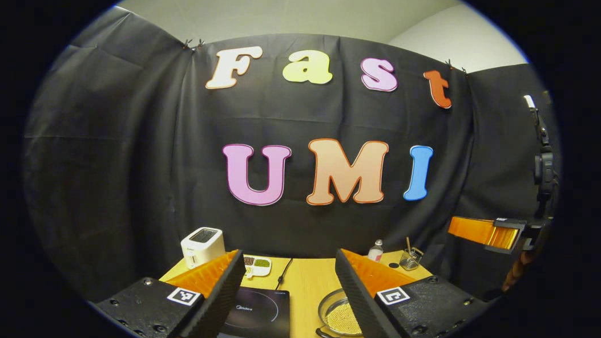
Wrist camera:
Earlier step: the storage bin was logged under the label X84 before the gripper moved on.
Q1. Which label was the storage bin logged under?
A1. X84

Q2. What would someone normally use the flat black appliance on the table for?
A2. Heating or cooking food

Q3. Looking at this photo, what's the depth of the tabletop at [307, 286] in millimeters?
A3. About 569 millimeters.

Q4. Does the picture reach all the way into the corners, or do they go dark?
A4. The corners go dark

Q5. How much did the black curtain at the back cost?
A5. I can't tell the curtain's price from a photo.

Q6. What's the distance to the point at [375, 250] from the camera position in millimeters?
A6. About 631 millimeters.

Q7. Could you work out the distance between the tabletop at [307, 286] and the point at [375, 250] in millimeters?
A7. About 316 millimeters.

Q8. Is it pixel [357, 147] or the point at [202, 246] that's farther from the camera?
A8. Pixel [357, 147].

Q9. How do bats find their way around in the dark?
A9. Many bats make high-pitched calls and listen for the echoes.

